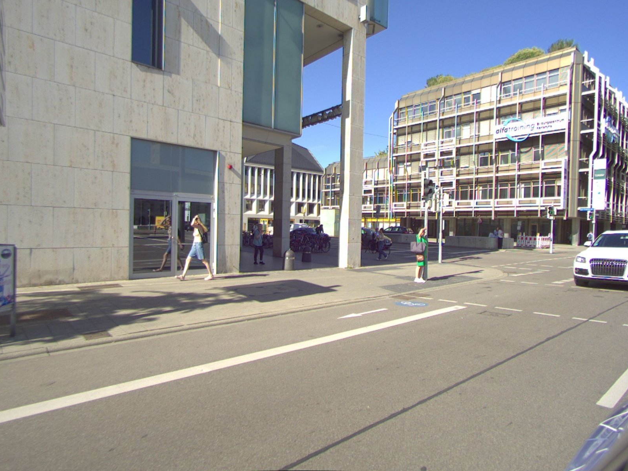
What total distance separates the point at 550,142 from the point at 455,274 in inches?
1546

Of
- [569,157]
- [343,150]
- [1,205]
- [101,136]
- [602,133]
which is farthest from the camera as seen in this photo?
[602,133]

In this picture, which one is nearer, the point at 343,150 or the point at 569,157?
the point at 343,150

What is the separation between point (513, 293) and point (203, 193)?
878 centimetres

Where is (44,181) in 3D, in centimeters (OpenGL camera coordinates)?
(-606, 116, -853)

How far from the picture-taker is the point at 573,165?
43.1 meters

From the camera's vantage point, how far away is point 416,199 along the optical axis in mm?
56236

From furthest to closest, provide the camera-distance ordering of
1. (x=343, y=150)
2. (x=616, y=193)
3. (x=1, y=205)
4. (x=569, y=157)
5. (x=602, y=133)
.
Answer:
1. (x=616, y=193)
2. (x=602, y=133)
3. (x=569, y=157)
4. (x=343, y=150)
5. (x=1, y=205)

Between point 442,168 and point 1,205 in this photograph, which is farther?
point 442,168

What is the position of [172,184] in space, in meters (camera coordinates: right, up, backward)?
(-3.90, 1.36, -10.63)

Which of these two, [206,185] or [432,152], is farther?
[432,152]

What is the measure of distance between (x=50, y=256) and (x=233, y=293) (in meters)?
4.25

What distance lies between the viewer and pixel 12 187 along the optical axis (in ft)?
26.7

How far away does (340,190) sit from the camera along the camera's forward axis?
15.7m

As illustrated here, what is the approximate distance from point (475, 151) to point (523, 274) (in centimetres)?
4051

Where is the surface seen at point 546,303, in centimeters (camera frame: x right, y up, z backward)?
(493, -140, -848)

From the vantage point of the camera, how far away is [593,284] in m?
11.7

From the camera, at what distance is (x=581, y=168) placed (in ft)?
141

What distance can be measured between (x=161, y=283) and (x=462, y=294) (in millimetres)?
7459

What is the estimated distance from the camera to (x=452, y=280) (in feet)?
41.2

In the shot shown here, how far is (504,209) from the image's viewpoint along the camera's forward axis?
1898 inches

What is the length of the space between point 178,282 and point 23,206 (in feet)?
12.2

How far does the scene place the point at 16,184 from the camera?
8.18 m
